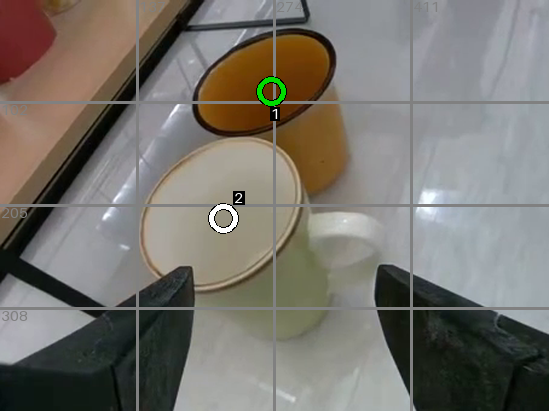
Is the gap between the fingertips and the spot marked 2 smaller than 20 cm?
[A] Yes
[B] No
A
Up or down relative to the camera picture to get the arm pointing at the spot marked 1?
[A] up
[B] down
A
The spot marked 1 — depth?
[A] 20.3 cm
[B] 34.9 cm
B
